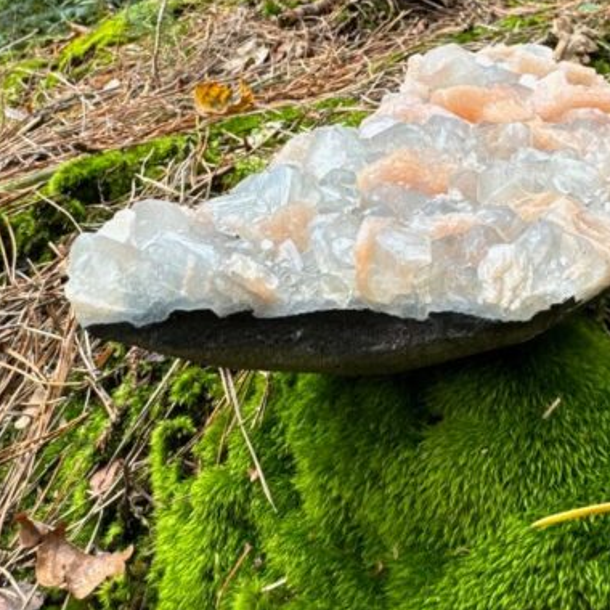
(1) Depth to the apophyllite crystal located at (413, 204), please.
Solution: 26.6 centimeters.
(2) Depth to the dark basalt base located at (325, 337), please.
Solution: 24.4 centimeters.
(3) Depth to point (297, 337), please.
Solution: 24.4 centimeters.
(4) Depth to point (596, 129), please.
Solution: 29.9 centimeters.
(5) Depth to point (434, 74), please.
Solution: 33.7 centimeters.
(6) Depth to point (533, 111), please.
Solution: 31.3 centimeters.
